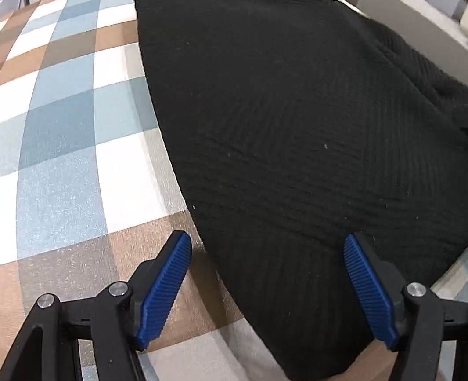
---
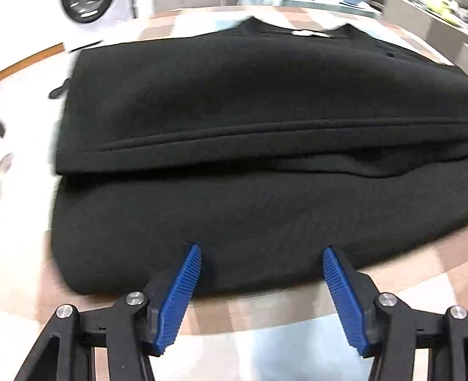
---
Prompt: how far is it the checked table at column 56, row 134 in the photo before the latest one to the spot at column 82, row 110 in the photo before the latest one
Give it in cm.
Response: 2.8 centimetres

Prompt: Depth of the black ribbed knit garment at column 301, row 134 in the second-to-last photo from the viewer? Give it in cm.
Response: 15.8 centimetres

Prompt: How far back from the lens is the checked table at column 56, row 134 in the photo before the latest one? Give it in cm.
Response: 16.6 centimetres

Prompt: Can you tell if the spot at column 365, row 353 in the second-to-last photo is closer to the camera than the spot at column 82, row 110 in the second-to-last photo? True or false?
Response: True

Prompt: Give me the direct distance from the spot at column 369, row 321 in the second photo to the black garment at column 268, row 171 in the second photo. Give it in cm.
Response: 10.2 centimetres

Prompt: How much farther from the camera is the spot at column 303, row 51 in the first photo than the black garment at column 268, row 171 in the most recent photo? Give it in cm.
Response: 5.3 centimetres

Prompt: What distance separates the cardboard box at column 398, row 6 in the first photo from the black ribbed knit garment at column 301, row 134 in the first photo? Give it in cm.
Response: 44.6 centimetres

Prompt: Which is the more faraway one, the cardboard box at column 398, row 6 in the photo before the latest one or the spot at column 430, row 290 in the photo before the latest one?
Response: The cardboard box at column 398, row 6 in the photo before the latest one

